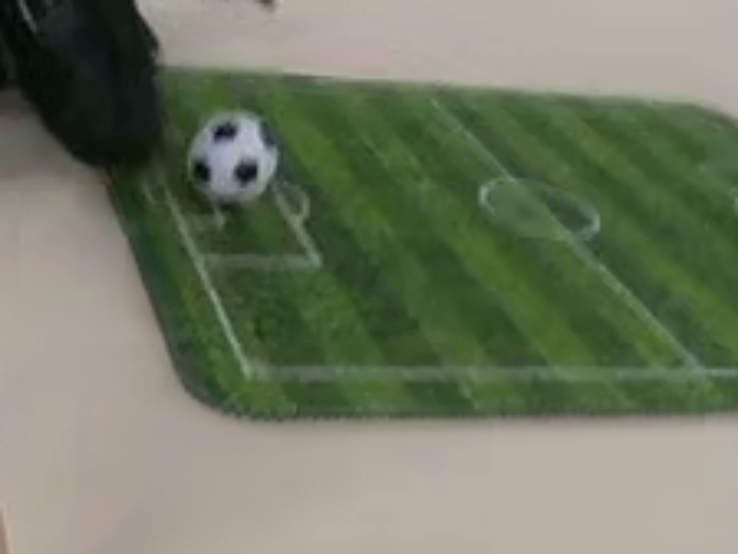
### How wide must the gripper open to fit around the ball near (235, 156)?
About 2.2 cm, judging by the image.

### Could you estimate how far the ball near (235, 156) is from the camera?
31.8 cm, roughly.

